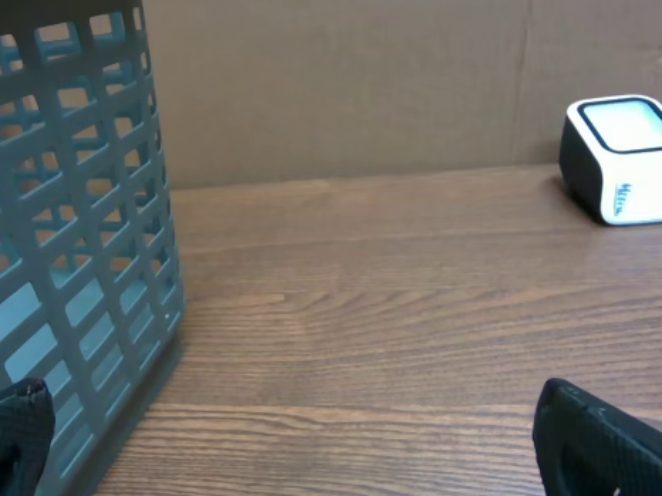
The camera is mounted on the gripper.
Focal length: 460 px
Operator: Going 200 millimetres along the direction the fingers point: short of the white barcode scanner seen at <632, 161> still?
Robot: yes
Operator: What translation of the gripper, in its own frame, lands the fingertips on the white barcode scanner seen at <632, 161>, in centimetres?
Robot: 30.5 centimetres right, 4.2 centimetres down, 32.3 centimetres forward
